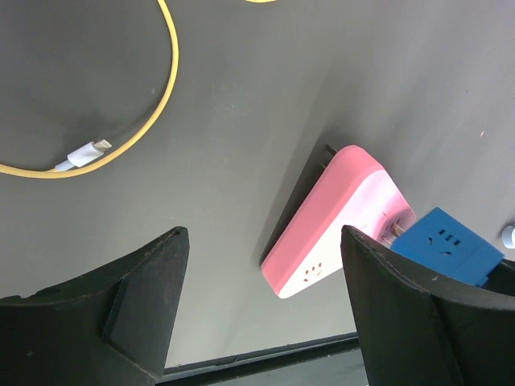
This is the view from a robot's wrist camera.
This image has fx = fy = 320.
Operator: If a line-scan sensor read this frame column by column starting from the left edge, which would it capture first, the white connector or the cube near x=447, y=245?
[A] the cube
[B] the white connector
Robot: [B] the white connector
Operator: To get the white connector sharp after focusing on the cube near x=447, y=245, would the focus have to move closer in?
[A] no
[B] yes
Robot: [B] yes
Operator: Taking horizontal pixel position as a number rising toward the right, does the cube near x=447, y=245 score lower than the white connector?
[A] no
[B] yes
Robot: [A] no
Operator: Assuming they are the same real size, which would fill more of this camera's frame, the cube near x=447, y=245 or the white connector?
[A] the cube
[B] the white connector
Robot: [B] the white connector
